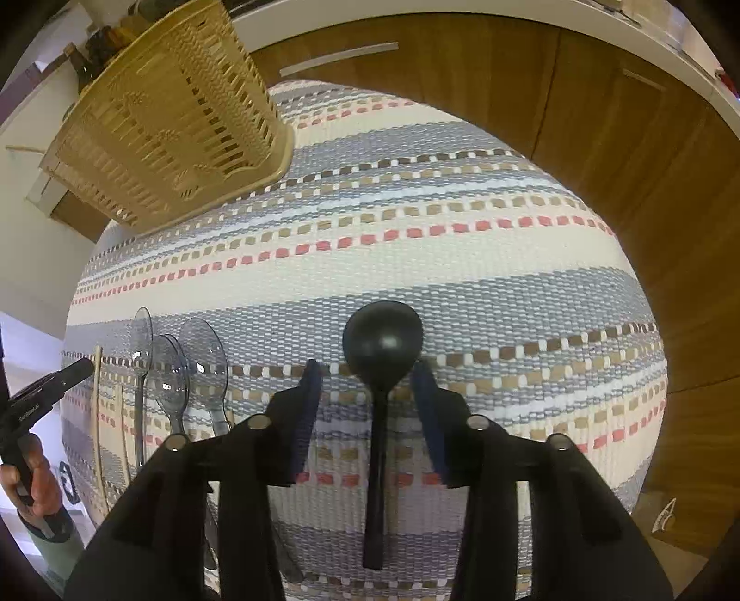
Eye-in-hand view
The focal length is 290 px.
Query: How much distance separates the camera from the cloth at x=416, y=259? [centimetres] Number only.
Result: 14.7
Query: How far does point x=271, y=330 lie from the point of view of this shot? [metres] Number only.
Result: 0.152
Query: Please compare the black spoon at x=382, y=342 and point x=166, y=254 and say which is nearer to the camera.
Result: black spoon at x=382, y=342
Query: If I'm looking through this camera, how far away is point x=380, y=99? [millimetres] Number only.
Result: 198
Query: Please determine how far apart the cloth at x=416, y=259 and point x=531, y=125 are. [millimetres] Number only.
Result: 414
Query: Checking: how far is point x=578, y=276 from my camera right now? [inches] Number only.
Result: 4.9
